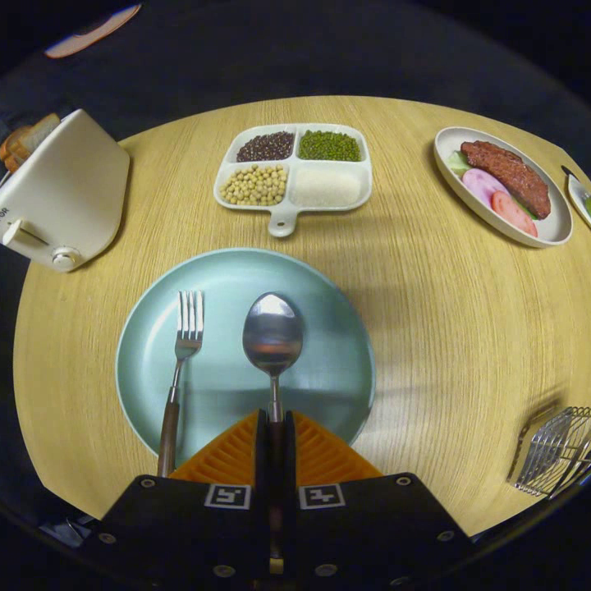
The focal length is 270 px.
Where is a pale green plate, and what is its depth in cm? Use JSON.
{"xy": [318, 369], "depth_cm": 19.2}
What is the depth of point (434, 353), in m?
0.19
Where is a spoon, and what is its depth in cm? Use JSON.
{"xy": [273, 336], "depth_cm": 18.1}
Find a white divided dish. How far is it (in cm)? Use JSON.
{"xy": [293, 192], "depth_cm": 23.6}
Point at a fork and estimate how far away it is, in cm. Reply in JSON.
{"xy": [178, 377], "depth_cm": 19.6}
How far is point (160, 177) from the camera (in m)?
0.30
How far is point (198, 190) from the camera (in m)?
0.28
